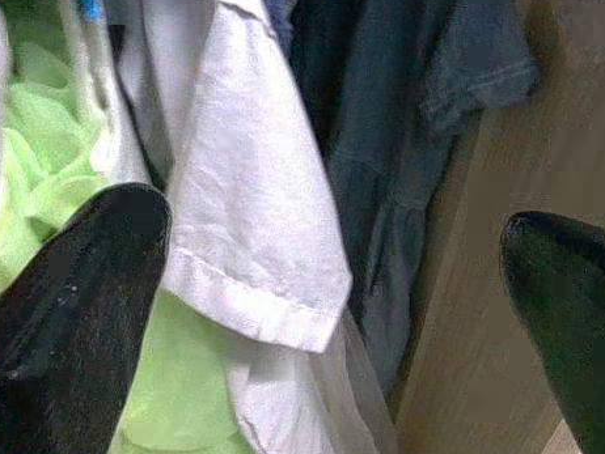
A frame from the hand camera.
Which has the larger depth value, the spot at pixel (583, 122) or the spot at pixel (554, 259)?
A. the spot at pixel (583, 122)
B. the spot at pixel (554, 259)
A. the spot at pixel (583, 122)

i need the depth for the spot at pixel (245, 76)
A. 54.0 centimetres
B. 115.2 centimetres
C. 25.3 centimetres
C. 25.3 centimetres

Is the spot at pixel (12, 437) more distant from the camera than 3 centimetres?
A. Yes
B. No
A. Yes

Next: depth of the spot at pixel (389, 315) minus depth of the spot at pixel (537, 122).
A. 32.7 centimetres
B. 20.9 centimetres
B. 20.9 centimetres

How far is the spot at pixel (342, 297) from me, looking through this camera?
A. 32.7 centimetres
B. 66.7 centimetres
A. 32.7 centimetres

